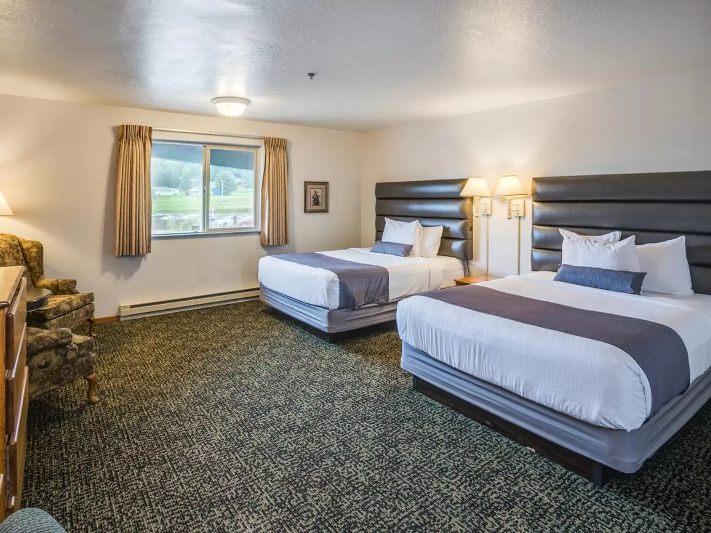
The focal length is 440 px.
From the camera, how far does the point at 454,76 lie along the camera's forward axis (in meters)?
3.65

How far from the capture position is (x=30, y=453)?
7.69 ft

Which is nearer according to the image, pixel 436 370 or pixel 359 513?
pixel 359 513

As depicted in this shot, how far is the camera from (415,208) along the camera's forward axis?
578 cm

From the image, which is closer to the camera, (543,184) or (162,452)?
(162,452)

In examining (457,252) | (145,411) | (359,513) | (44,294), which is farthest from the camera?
(457,252)

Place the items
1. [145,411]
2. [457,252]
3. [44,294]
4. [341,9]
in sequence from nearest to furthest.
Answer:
[341,9], [145,411], [44,294], [457,252]

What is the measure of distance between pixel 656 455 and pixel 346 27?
3016 millimetres

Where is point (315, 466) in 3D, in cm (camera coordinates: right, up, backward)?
(-21, -107, -233)

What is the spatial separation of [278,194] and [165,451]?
13.1ft

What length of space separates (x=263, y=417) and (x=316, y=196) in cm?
411

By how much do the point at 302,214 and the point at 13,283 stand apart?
463 centimetres

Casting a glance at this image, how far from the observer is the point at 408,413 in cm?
291

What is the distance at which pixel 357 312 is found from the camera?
4.39m

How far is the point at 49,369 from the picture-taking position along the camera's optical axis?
2606 millimetres

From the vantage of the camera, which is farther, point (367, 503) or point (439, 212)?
point (439, 212)

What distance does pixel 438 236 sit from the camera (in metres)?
5.41

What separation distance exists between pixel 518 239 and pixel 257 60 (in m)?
3.25

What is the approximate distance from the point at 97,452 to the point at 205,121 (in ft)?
13.5

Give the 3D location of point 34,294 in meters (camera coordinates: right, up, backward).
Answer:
(-2.64, -0.23, -3.49)

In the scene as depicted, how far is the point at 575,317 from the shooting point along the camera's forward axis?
2708 millimetres

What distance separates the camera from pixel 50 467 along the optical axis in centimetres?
222

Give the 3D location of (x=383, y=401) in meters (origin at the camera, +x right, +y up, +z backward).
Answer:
(0.20, -0.95, -3.09)
